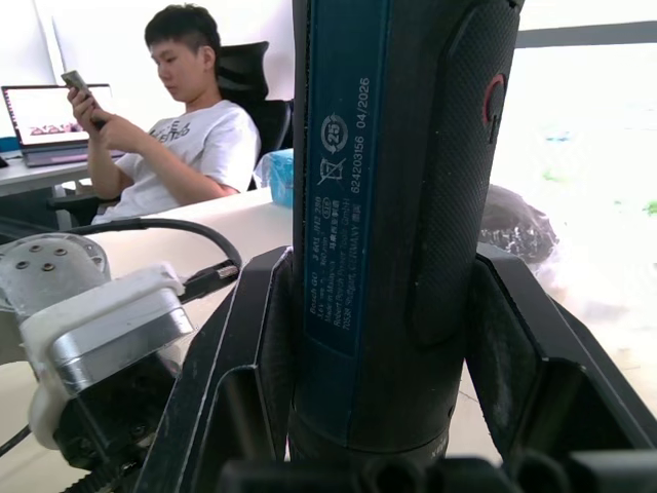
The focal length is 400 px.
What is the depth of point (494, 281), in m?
0.069
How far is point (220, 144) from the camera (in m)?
1.078
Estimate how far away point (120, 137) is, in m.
0.967
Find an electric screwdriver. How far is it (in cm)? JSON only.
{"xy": [402, 81], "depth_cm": 5.5}
